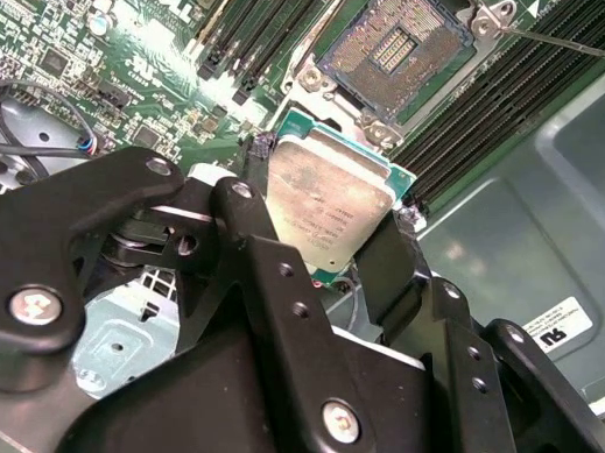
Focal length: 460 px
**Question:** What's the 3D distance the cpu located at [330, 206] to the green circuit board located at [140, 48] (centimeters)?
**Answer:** ~14.4 cm

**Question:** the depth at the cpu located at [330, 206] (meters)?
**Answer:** Depth: 0.154 m.

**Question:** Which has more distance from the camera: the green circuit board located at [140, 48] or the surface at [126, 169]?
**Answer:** I'd go with the green circuit board located at [140, 48].

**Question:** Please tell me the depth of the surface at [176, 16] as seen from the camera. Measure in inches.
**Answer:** The depth is 8.6 in.

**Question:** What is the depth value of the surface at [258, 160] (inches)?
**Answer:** Maybe 5.5 in.

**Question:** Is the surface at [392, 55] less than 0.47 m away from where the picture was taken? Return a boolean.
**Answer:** True

